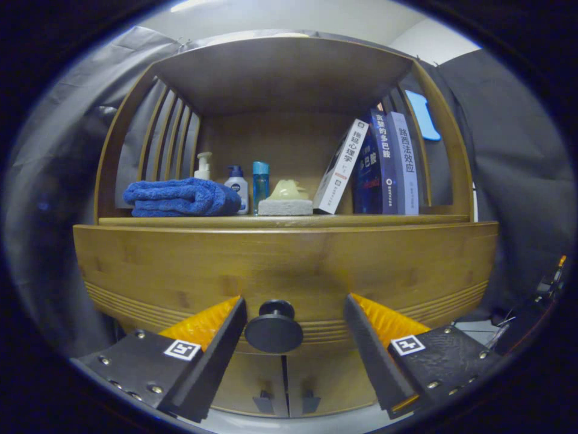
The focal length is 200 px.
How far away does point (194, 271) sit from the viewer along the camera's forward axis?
0.161m

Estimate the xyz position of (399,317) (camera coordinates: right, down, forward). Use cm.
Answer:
(7.0, 7.3, 9.5)

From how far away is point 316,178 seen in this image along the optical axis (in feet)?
1.834

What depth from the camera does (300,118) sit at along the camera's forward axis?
1.826ft

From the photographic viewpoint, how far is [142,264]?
0.528 feet

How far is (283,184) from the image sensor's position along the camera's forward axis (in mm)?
286

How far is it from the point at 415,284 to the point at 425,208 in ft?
0.694

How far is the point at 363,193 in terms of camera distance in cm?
45.2

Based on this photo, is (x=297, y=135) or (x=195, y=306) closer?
(x=195, y=306)

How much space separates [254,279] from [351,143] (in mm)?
367

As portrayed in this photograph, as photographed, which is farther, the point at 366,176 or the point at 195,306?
the point at 366,176

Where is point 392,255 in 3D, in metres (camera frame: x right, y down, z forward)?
(0.099, 0.042, 0.166)

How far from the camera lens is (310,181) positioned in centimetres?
55.9

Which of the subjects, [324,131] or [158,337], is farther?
[324,131]

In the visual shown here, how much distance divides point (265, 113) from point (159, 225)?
550 mm

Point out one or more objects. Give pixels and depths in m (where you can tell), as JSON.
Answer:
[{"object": "towel", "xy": [182, 198], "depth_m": 0.248}, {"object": "drawer", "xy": [284, 272]}, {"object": "countertop", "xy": [290, 221]}]

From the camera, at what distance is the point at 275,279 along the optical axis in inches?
6.36

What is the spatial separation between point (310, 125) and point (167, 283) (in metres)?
0.600
